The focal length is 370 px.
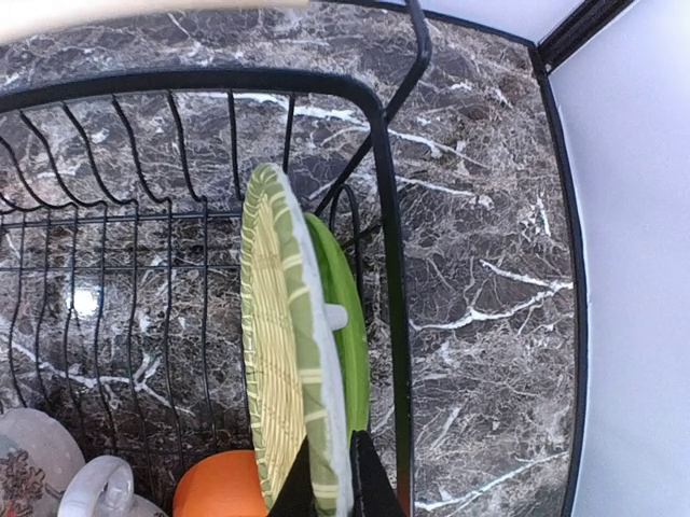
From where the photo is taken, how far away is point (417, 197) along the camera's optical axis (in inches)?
11.88

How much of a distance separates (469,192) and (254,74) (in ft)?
0.776

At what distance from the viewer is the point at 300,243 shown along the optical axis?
0.250ft

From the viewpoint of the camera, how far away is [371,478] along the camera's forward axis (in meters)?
0.068

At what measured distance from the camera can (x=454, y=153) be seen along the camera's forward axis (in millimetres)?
315

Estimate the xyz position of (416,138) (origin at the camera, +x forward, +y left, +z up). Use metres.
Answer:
(0.311, -0.072, 0.107)

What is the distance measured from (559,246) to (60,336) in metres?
0.456

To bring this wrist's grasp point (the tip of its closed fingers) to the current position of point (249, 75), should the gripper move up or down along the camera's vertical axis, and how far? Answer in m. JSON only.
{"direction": "up", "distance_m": 0.124}

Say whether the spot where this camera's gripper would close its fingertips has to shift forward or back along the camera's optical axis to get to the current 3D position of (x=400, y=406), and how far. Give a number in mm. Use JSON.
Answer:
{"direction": "forward", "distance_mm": 30}

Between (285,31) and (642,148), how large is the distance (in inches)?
15.24

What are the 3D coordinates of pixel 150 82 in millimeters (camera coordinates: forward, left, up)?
(126, 75, 72)

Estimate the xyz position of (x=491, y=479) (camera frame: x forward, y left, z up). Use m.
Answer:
(0.275, -0.142, -0.201)

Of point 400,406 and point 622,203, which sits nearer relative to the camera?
point 400,406

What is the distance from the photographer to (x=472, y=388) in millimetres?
285

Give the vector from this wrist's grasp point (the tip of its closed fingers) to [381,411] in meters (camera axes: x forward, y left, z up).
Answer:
(0.176, -0.035, -0.067)

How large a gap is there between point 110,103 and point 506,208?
0.374 m

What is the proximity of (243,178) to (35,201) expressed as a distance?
0.190 meters

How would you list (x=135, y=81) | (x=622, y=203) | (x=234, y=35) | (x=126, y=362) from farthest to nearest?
(x=622, y=203) → (x=234, y=35) → (x=126, y=362) → (x=135, y=81)

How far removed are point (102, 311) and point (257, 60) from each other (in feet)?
0.822

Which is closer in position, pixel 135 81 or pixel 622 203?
pixel 135 81

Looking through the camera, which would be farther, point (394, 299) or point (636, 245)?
point (636, 245)

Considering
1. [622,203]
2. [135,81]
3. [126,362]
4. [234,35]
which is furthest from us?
[622,203]

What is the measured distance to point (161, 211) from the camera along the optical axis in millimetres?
263

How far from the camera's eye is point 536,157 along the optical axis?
13.16 inches

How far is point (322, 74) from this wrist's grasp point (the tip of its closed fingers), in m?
0.132

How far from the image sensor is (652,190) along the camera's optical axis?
0.907 feet

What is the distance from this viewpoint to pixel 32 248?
0.782ft
